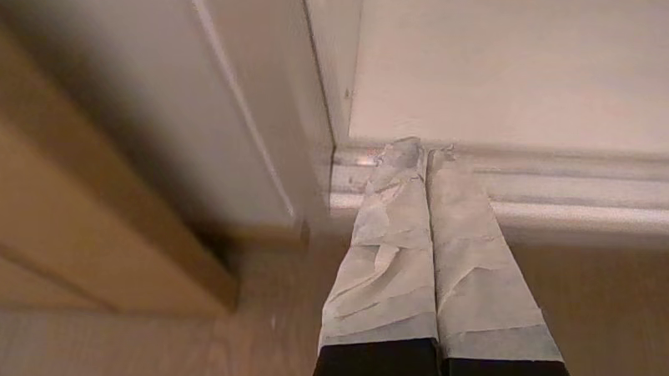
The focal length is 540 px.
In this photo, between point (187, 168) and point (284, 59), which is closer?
point (284, 59)

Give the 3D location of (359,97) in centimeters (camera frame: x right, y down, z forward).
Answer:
(3.5, -12.6, 74.9)

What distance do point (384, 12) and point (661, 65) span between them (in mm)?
400

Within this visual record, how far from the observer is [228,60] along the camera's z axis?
1.386ft

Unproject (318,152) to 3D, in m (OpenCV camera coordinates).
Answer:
(-0.019, -0.042, 0.640)

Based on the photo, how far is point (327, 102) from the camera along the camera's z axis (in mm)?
654

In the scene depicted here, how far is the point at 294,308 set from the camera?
2.313ft

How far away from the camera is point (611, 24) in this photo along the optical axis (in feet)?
2.490

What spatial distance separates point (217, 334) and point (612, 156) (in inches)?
21.86

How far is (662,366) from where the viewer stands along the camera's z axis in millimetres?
635

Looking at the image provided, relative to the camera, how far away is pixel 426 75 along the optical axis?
75.2 cm

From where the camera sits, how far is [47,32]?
15.76 inches

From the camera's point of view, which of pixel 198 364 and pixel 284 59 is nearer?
pixel 284 59

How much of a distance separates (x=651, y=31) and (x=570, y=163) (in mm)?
254

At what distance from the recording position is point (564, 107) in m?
0.712

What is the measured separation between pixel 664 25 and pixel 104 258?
786 millimetres

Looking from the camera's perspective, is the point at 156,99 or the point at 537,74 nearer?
the point at 156,99
